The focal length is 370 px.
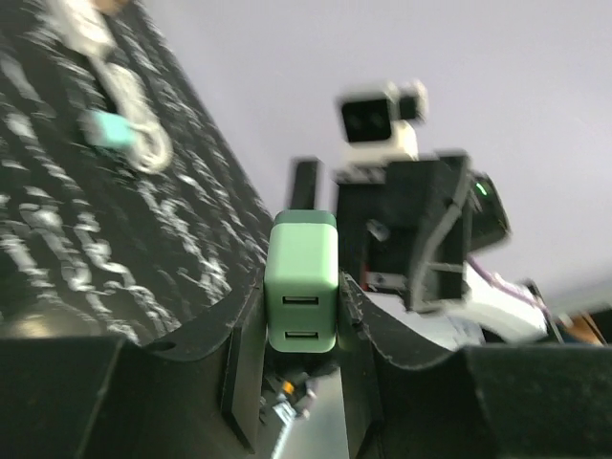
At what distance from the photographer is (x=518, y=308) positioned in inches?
18.56

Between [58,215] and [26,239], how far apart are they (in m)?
0.046

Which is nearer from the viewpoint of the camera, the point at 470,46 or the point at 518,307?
the point at 518,307

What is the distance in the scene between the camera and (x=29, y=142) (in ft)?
1.331

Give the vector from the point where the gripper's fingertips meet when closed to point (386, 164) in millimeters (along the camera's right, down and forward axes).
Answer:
(61, -70, 127)

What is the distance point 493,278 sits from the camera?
461mm

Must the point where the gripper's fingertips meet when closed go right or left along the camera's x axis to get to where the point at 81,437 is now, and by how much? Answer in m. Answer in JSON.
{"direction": "left", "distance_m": 0.016}

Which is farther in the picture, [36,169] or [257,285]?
[36,169]

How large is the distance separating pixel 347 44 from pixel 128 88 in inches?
15.29

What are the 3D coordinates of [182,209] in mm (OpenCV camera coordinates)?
(-191, -35, 568)

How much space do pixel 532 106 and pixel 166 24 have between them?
71.3cm

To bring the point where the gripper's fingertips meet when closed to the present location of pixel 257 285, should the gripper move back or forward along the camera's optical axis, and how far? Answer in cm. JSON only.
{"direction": "back", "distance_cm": 2.8}

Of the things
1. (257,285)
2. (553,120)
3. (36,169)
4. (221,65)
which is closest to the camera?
(257,285)

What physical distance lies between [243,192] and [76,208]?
35.1 cm

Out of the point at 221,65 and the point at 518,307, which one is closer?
the point at 518,307

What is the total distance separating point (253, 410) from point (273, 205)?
0.725 meters

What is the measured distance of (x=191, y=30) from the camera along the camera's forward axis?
74.8 cm

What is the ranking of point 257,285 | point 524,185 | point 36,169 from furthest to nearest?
point 524,185 → point 36,169 → point 257,285

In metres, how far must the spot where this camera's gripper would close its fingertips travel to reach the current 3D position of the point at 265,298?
0.028

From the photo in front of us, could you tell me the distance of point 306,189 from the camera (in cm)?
27.3

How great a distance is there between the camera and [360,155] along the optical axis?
297 mm

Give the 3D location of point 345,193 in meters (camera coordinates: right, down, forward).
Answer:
(0.030, -0.031, 0.291)

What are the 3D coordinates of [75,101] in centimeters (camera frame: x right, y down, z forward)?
(-30.2, -17.1, 48.0)

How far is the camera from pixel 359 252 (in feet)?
0.890

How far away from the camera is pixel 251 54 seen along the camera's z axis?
28.94 inches

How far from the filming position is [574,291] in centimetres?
72.9

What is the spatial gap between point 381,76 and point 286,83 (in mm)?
185
